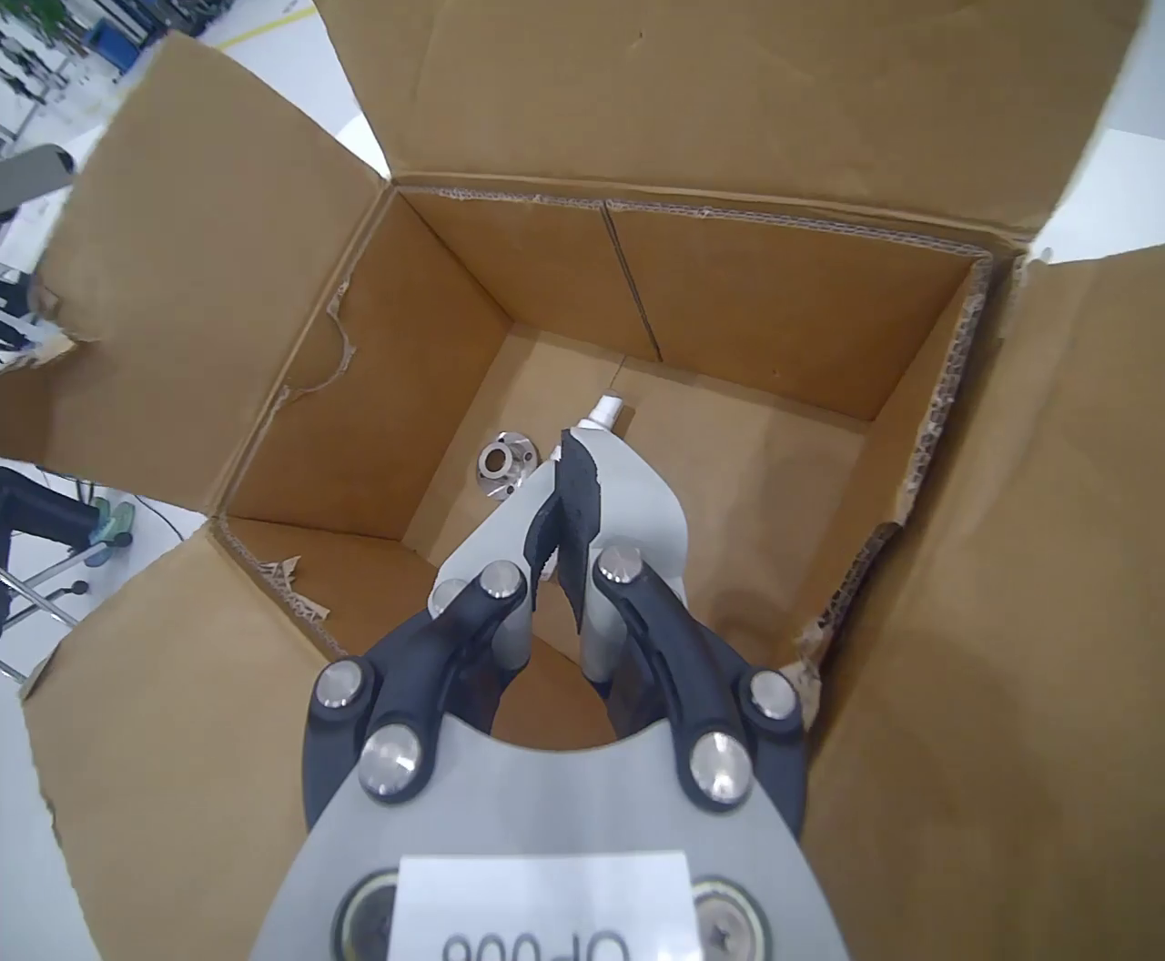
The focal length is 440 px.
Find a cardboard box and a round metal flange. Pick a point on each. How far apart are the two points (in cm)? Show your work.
Cardboard box: at (762, 221), depth ≈ 15.6 cm
Round metal flange: at (507, 461), depth ≈ 32.6 cm
Offset in the image plane ≈ 14.7 cm
Depth offset = 32.6 - 15.6 = 17.0 cm
Total distance = sqrt(offset in the image plane^2 + depth offset^2) = sqrt(14.7^2 + 17.0^2) = 22.5 cm
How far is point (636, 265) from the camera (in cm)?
21.7
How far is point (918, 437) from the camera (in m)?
0.120
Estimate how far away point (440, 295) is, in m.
0.308
